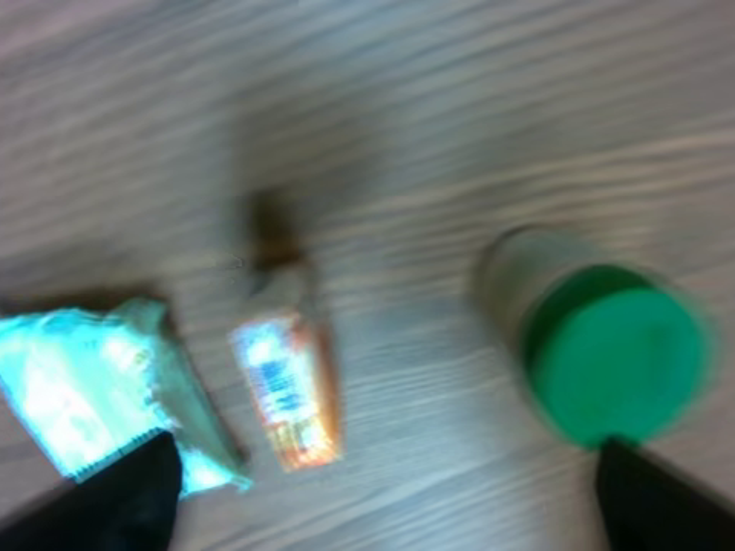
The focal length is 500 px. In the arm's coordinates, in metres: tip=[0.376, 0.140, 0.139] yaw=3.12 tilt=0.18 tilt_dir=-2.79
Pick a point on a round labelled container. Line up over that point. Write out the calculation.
Round labelled container: at (602, 331)
Spot straight below the gripper: (341, 237)
Gap right in the picture ≈ 0.081 m
Gap up in the picture ≈ -0.011 m
Picture right, in the arm's axes = (cos(yaw), sin(yaw)) = (cos(3.12), sin(3.12)) = (-1.000, 0.022)
Picture up, in the arm's axes = (-sin(yaw), cos(yaw)) = (-0.022, -1.000)
Move = gap right × picture right + gap up × picture up = 0.081 × (-1.000, 0.022) + (-0.011) × (-0.022, -1.000) = (-0.081, 0.013) m
Target = tip + move = (0.376, 0.140) + (-0.081, 0.013) = (0.295, 0.153) m
Distance to move = √((-0.081)² + 0.013²) = 0.082 m
Lined up before moving (within 0.02 m)? 0.082 ≥ 0.02, so no
